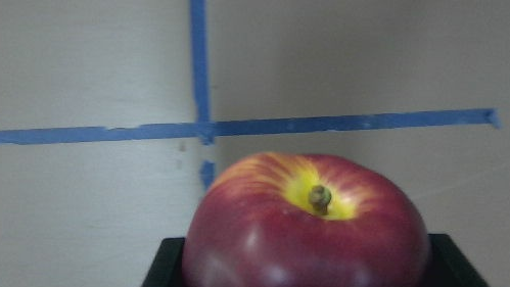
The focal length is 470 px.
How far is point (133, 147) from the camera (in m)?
0.306
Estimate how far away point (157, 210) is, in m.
0.315
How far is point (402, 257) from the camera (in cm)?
13.4
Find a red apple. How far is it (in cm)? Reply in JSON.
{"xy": [300, 240], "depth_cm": 13.1}
